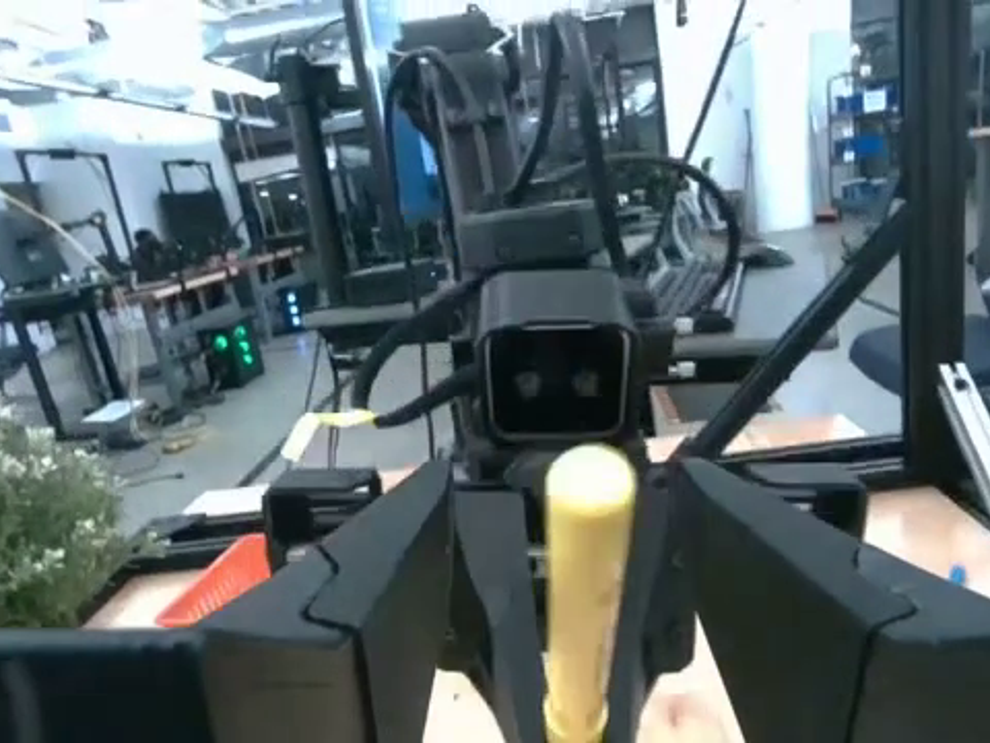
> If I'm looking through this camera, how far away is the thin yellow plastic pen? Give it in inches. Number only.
3.5
